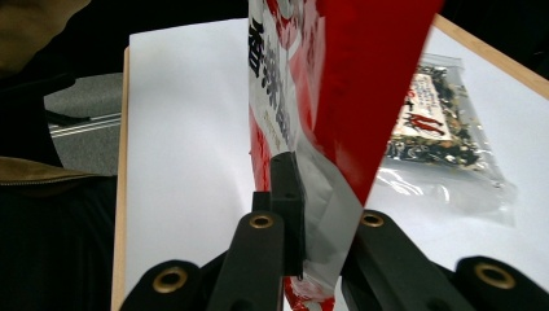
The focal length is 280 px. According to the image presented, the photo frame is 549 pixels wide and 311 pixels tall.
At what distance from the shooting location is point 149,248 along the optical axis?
23.6 cm

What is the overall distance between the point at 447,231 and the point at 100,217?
0.362m

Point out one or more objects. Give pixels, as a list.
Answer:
- red packet [337, 78]

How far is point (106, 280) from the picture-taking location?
275 millimetres

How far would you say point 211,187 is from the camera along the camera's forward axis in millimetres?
273

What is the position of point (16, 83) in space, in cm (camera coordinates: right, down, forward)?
(-33.0, -9.2, 35.8)

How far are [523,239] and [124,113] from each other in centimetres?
43.7

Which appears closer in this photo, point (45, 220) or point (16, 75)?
point (45, 220)

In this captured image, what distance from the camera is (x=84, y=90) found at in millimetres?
1412

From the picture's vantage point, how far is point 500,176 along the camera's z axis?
264mm

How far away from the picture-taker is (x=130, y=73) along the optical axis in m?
0.400

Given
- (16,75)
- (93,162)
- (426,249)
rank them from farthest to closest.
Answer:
(93,162) → (16,75) → (426,249)

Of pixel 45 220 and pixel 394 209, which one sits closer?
pixel 394 209

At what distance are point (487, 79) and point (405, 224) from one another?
0.274 m

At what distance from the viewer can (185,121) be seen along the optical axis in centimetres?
33.3

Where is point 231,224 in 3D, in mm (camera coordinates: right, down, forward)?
(-38, 61, 247)

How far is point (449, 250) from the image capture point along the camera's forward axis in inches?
9.02

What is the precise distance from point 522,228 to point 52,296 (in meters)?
0.413
